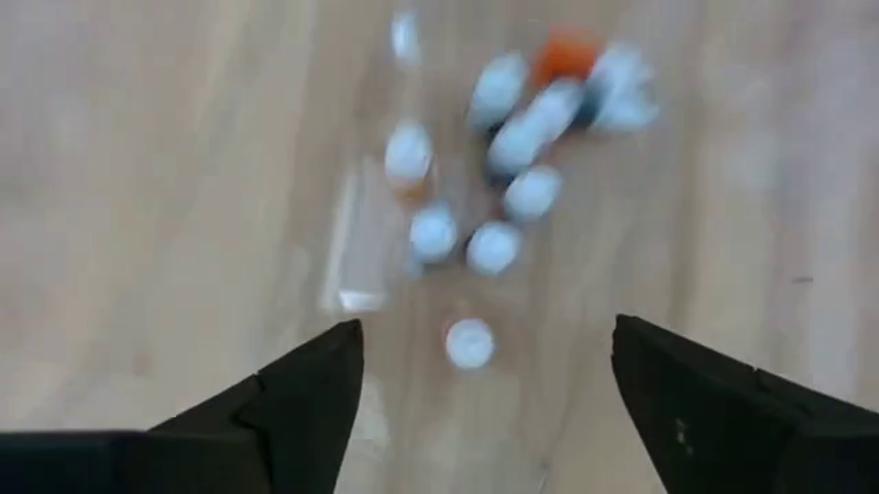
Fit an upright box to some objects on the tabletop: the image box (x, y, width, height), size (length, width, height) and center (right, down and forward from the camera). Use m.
- small white plastic piece: [385, 122, 48, 65], [0.034, 0.017, 0.038], [-0.013, -0.040, 0.182] m
- small white plastic piece: [467, 52, 62, 80], [0.046, 0.018, 0.041], [0.027, -0.071, 0.186] m
- small white plastic piece: [488, 115, 59, 62], [0.019, 0.017, 0.041], [0.029, -0.038, 0.184] m
- small white plastic piece: [591, 44, 68, 88], [0.036, 0.031, 0.018], [0.083, -0.071, 0.202] m
- small white-capped vial: [591, 43, 63, 43], [0.036, 0.025, 0.018], [0.084, -0.081, 0.203] m

